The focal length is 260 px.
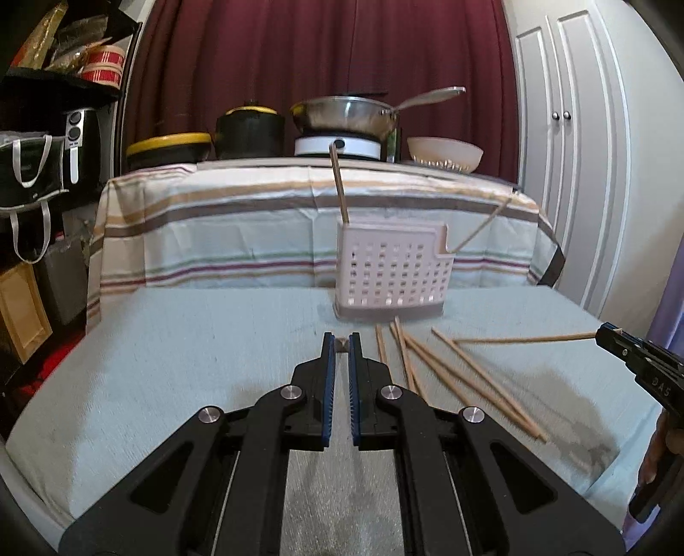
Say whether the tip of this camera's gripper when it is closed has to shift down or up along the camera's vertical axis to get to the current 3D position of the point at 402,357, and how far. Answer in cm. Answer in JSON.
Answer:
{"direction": "down", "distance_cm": 6.7}

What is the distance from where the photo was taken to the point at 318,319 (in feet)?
1.282

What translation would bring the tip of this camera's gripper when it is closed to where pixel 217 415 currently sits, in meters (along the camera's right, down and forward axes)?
(-0.037, 0.006, -0.066)

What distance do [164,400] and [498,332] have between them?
0.467 m

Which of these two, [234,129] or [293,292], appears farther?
[234,129]

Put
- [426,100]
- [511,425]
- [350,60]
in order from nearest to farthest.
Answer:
1. [511,425]
2. [426,100]
3. [350,60]

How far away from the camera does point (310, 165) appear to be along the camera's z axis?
22.93 inches

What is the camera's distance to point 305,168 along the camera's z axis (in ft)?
1.852

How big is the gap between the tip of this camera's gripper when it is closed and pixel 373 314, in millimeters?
270

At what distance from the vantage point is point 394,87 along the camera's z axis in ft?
2.901

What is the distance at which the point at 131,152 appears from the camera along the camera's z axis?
20.08 inches

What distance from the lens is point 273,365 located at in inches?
11.35

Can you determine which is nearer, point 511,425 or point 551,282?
point 511,425

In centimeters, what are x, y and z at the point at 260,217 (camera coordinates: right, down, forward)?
(-17.5, -12.7, 53.1)

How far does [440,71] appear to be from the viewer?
2.776 feet

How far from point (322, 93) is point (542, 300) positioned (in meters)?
1.073

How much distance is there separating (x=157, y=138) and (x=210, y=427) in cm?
77.9

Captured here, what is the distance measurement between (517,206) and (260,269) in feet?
2.222

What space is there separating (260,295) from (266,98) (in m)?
0.887

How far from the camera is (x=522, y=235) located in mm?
589

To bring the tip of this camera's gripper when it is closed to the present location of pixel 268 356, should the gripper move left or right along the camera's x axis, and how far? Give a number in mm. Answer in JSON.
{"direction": "left", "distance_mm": 91}

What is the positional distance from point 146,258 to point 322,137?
1.774 feet

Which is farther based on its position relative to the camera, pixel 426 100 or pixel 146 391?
pixel 426 100

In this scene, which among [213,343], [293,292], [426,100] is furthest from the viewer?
[426,100]

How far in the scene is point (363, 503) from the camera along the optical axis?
0.143m

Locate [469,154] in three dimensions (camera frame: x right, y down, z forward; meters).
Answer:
(0.344, -0.333, 0.601)

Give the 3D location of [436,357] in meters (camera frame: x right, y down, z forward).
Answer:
(0.120, 0.102, 0.310)
